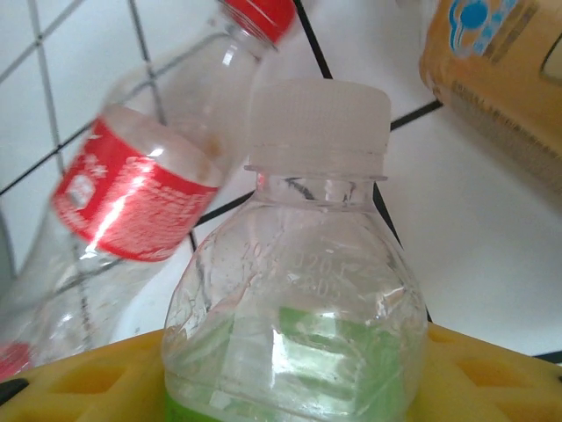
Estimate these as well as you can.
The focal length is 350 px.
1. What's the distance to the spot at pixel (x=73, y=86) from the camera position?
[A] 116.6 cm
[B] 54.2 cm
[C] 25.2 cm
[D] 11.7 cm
[C]
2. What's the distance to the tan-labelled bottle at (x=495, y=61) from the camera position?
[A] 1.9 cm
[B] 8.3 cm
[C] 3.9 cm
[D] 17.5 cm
[B]
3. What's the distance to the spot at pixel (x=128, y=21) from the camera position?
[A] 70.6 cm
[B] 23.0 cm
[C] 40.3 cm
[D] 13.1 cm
[B]
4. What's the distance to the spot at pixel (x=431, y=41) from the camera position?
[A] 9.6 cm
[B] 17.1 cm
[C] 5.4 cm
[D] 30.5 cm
[A]
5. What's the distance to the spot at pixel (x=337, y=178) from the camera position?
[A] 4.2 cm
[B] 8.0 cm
[B]
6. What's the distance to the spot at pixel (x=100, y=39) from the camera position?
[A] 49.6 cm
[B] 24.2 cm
[B]
